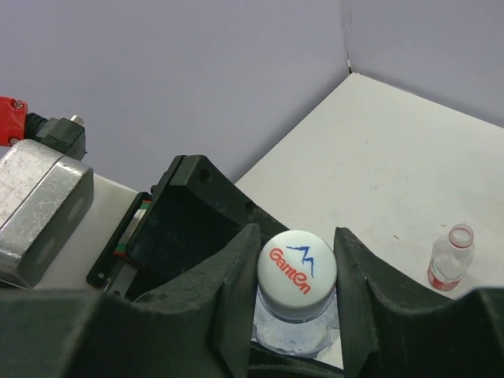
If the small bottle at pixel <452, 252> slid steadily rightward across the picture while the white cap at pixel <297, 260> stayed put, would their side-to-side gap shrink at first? No
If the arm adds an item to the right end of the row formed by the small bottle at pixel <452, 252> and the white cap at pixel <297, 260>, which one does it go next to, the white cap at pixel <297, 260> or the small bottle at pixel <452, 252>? The small bottle
